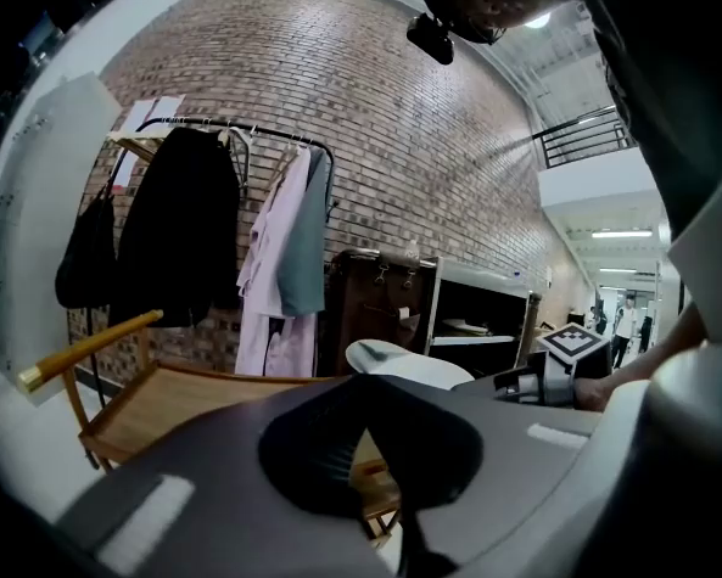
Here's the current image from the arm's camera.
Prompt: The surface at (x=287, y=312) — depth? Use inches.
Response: 18.1 in

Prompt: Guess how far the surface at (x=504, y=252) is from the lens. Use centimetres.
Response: 155.5 cm

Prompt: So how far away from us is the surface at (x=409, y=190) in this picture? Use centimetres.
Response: 109.8 cm

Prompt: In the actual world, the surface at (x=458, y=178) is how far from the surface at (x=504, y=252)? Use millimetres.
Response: 904 mm

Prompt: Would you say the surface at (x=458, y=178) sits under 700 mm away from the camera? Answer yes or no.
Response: No

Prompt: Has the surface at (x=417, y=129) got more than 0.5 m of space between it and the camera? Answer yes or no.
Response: Yes

